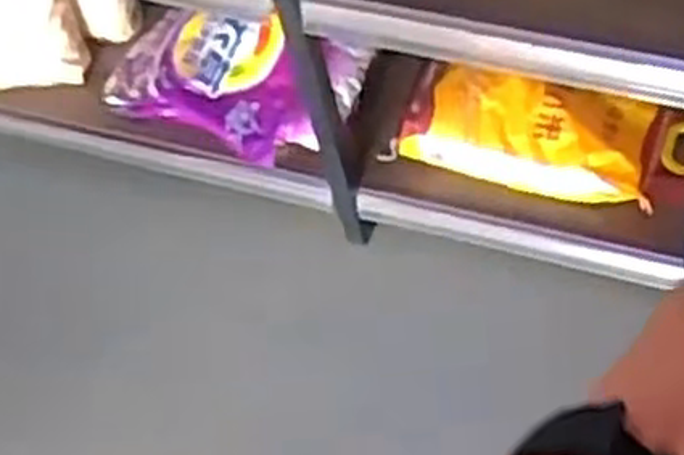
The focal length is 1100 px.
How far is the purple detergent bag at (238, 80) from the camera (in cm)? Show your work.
Opposite edges: (133, 40), (348, 118)
Actual size ≈ 32.8 cm
Size in the image = √((348 - 133)² + (118 - 40)²) = 229 px
Depth = focal length · actual size / size in the image = 1100 · 32.8 / 229 = 157.6 cm
